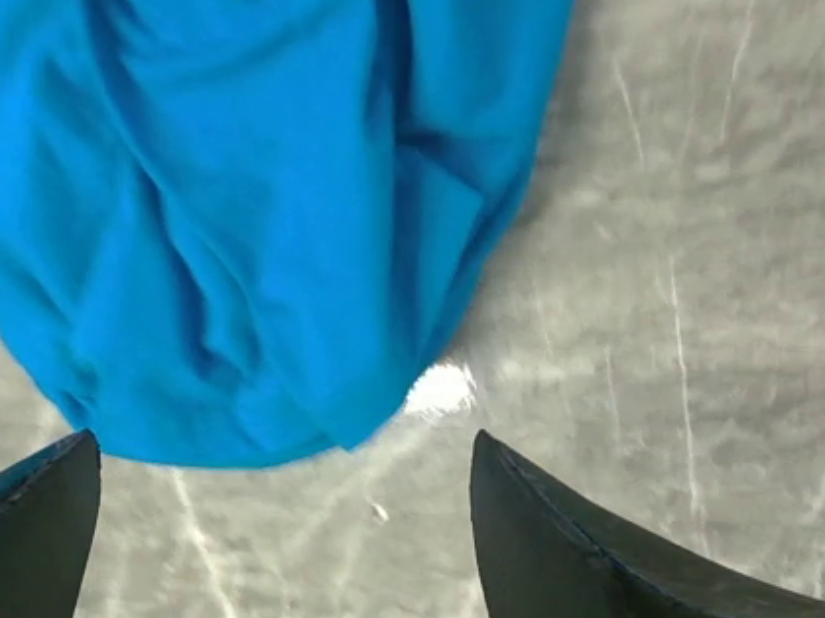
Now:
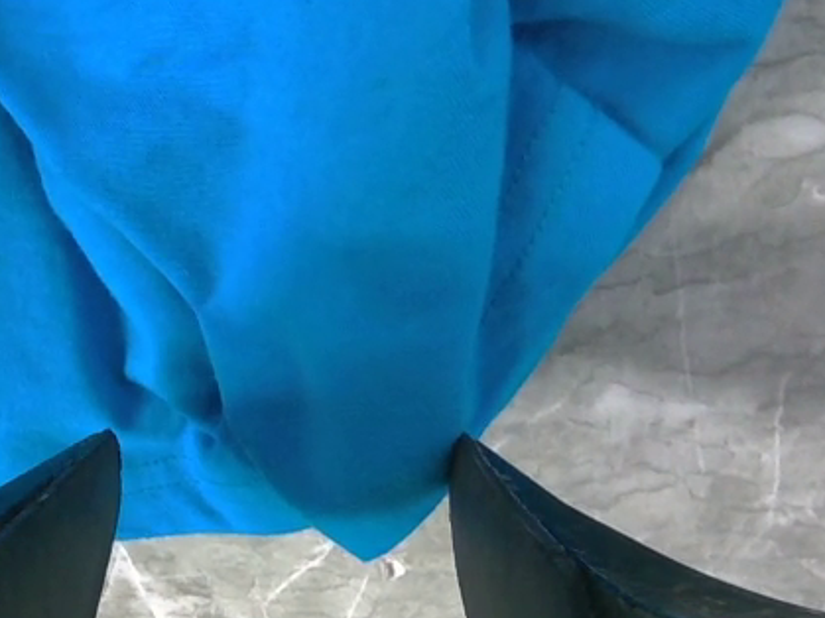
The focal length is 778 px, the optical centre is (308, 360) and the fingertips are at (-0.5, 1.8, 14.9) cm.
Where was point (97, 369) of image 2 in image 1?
[187, 340]
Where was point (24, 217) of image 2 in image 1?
[153, 247]
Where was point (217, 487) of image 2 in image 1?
[261, 429]
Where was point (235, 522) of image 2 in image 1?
[271, 454]
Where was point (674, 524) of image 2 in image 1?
[559, 460]
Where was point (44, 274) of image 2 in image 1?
[162, 280]
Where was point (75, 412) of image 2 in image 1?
[174, 367]
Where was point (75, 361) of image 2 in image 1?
[176, 334]
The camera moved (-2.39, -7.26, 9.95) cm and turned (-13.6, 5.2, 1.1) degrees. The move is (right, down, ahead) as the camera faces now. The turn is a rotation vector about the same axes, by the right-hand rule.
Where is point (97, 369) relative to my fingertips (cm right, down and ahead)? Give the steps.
Match in image 1: (187, 340)
Lens distortion: small
With the camera's turn undone = (187, 340) rotated by (13.6, -5.2, -1.1) degrees = (105, 151)
Shift in y = 151 - 369 = -218 px
Pixels from centre = 151 - 360 = -209 px
Depth = (focal length · move down - pixels from centre · move ahead) / shift = (778 · (-7.26) - (-209) · 9.95) / (-218) = (-5648.28 - (-2079.55)) / (-218) = -3568.73 / (-218) = 16.4 cm
Right of the camera = (x - centre x) · depth / focal length = (97 - 308) · 16.4 / 778 = -4.4 cm
Down from the camera = (y - centre y) · depth / focal length = (369 - 360) · 16.4 / 778 = 0.2 cm
From the fingertips = (right, down, depth) - fingertips = (-4.4, 0.2, 16.4) - (-0.5, 1.8, 14.9) = (-3.9, -1.6, 1.5) cm
Between the fingers? no
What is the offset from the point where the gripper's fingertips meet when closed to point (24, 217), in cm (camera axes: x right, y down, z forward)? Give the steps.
Match in image 1: (153, 247)
Lens distortion: small
With the camera's turn undone = (153, 247) rotated by (13.6, -5.2, -1.1) degrees = (60, 47)
Shift in y = 47 - 217 = -170 px
Pixels from centre = 47 - 360 = -313 px
Depth = (focal length · move down - pixels from centre · move ahead) / shift = (778 · (-7.26) - (-313) · 9.95) / (-170) = (-5648.28 - (-3114.35)) / (-170) = -2533.93 / (-170) = 14.9 cm
Right of the camera = (x - centre x) · depth / focal length = (24 - 308) · 14.9 / 778 = -5.4 cm
Down from the camera = (y - centre y) · depth / focal length = (217 - 360) · 14.9 / 778 = -2.7 cm
From the fingertips = (right, down, depth) - fingertips = (-5.4, -2.7, 14.9) - (-0.5, 1.8, 14.9) = (-4.9, -4.5, 0.0) cm
Between the fingers? no
